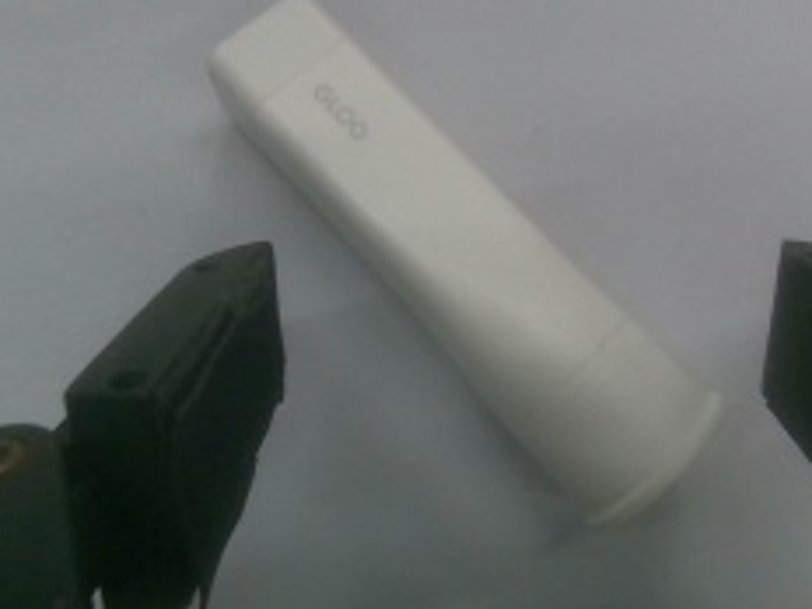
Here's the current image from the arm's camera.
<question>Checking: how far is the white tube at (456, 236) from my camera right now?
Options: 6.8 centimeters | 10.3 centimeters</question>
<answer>10.3 centimeters</answer>
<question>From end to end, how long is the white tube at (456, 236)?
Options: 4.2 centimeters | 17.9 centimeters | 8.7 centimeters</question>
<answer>8.7 centimeters</answer>
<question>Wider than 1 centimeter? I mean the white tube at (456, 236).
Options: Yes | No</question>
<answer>Yes</answer>
